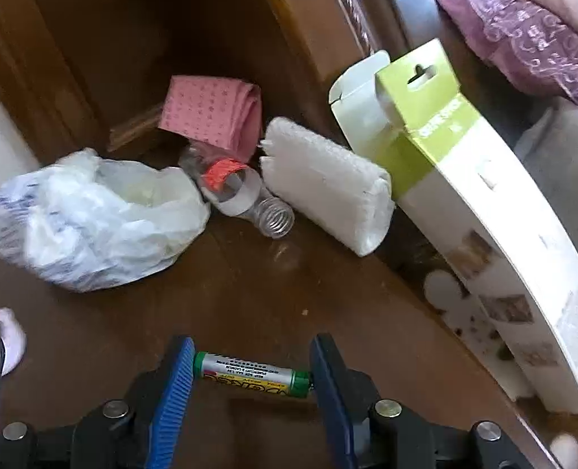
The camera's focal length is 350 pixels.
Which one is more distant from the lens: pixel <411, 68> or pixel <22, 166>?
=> Pixel <22, 166> is more distant.
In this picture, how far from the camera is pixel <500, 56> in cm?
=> Maybe 18.0 centimetres.
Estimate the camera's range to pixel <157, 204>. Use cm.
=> Its depth is about 18.8 centimetres.
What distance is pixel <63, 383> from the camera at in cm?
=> 15.0 centimetres from the camera.
